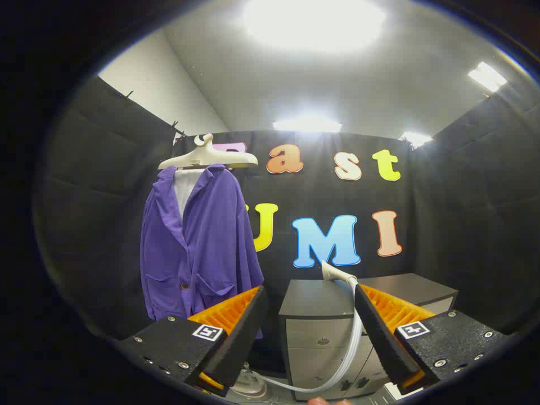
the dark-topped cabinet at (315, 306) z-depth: 38.8 cm
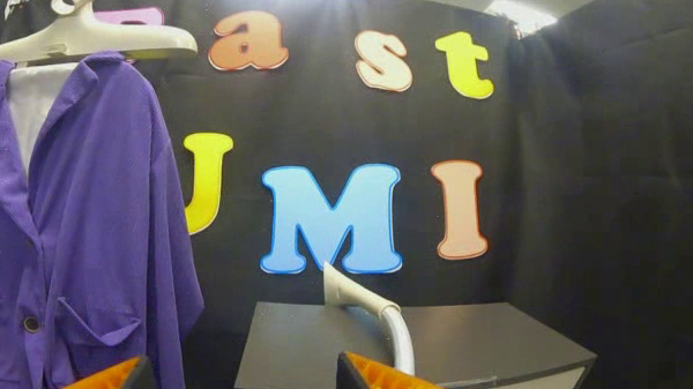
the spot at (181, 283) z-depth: 42.4 cm
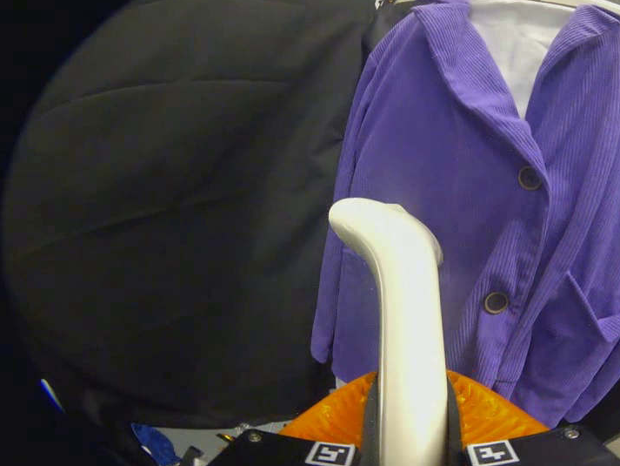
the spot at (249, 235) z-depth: 84.9 cm
